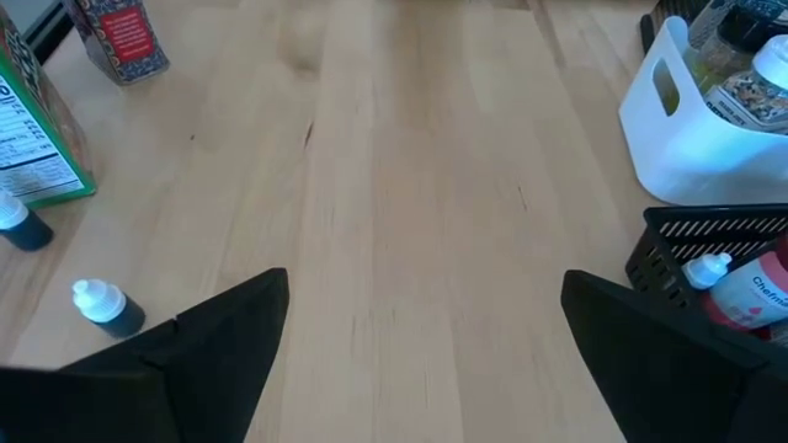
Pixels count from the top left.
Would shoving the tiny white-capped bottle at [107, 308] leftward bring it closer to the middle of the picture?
No

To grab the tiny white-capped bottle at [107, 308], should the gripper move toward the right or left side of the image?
Left

